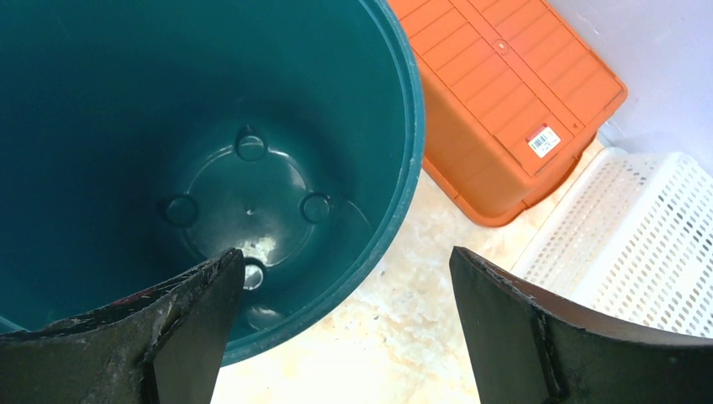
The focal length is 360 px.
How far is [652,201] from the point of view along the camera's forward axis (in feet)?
1.480

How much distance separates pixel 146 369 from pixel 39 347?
31mm

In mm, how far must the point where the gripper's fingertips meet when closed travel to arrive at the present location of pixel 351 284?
20

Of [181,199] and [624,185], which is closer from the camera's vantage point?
[181,199]

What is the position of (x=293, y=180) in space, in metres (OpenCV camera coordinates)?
(-0.077, -0.029, 0.446)

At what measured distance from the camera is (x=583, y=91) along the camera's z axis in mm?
462

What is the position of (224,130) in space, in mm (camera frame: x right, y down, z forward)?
(-151, -84, 411)

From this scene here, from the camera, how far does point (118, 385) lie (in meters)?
0.068

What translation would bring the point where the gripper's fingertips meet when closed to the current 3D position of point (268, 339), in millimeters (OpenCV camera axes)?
(-34, 37, 6)

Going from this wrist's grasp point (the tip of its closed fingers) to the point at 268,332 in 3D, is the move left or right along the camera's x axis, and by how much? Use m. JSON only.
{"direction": "left", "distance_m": 0.034}

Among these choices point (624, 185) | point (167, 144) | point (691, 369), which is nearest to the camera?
point (691, 369)

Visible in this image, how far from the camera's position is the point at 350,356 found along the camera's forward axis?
0.451 metres

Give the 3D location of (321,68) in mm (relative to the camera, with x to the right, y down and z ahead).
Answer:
(-28, -107, 286)

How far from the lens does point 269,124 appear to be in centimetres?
41.3

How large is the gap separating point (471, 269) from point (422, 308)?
37.7 centimetres

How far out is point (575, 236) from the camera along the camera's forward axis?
48.0cm

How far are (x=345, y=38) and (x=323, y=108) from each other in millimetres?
99

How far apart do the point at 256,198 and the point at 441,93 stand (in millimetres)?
254

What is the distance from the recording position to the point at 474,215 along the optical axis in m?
0.511

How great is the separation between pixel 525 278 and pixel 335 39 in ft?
1.322

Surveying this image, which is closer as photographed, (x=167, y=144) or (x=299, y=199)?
(x=167, y=144)

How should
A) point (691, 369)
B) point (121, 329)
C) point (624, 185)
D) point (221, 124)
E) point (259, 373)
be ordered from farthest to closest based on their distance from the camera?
point (624, 185) → point (259, 373) → point (221, 124) → point (121, 329) → point (691, 369)

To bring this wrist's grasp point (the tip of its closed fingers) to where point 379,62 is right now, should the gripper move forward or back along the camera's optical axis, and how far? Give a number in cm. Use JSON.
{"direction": "forward", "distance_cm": 7.2}

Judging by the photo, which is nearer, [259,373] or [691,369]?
[691,369]

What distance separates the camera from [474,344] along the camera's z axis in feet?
0.397

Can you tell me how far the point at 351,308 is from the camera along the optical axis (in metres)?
0.464

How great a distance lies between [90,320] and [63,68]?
230 mm
